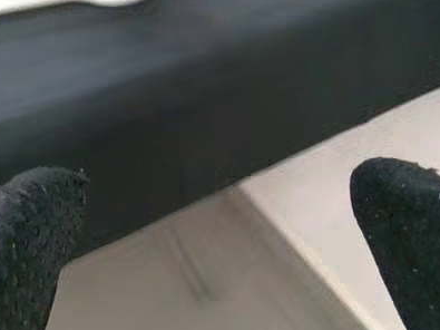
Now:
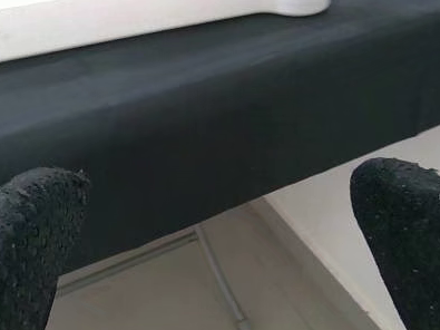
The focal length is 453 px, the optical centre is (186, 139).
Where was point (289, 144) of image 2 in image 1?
[177, 171]
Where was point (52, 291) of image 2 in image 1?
on the gripper
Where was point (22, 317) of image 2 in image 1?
on the gripper
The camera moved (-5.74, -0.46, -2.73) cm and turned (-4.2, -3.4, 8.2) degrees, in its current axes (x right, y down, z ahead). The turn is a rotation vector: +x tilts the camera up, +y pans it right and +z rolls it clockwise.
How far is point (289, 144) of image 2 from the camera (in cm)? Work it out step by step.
In image 1: (177, 171)
Lens distortion: small
With the camera's turn undone = (177, 171) rotated by (4.2, 3.4, -8.2) degrees = (206, 137)
Disparity in x = 206 − 289 = -83 px
Pixels from centre = 206 − 186 = 20 px
Depth = (focal length × move right − pixels from centre × move ahead) / disparity = (453 × (-5.74) − 20 × (-2.73)) / (-83) = (-2600.22 − (-54.6)) / (-83) = -2545.62 / (-83) = 30.7 cm
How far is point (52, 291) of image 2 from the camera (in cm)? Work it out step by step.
In image 1: it moves with the camera, so can't triangulate
Depth ≈ 8.9 cm
